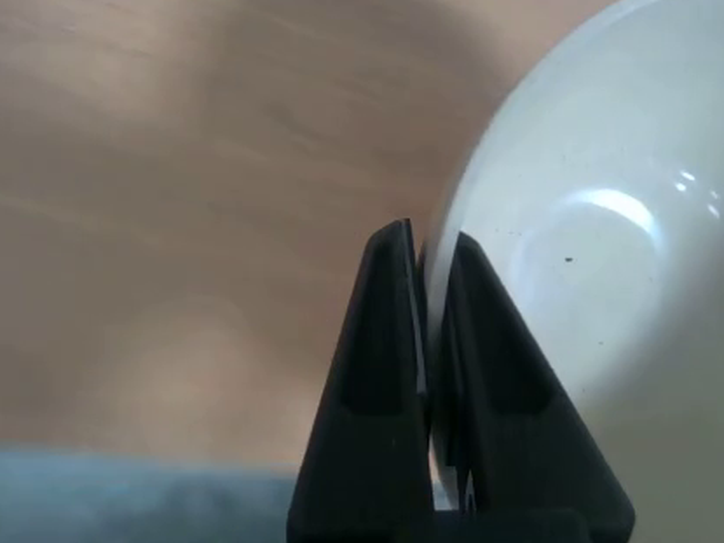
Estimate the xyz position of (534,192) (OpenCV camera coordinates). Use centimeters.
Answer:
(4.7, -2.2, 15.5)

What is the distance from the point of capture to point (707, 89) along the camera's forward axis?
0.143m

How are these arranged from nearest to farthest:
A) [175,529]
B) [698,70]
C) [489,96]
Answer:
[698,70] < [489,96] < [175,529]

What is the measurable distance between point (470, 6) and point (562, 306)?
105 millimetres

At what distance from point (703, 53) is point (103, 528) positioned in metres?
0.865

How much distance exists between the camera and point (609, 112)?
0.146 m

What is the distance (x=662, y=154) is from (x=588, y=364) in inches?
2.59

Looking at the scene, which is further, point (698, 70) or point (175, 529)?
point (175, 529)

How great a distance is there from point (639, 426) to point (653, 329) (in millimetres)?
30

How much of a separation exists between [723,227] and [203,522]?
81.7 centimetres

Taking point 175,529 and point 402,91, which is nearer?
point 402,91

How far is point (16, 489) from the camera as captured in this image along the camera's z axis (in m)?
0.741

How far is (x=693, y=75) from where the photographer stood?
5.49 inches

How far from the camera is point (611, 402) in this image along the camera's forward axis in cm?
17.3

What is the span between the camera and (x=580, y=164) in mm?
156

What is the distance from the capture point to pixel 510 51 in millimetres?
192

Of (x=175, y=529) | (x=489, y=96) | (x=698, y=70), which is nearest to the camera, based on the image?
(x=698, y=70)

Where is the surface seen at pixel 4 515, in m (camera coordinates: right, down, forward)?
(-0.458, 0.313, 0.732)

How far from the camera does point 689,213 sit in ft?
0.552

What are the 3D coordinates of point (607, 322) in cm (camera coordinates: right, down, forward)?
(7.6, 1.6, 17.2)

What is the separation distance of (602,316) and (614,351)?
1.3cm

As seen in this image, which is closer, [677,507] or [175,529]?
[677,507]

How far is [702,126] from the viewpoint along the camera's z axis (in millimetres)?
152
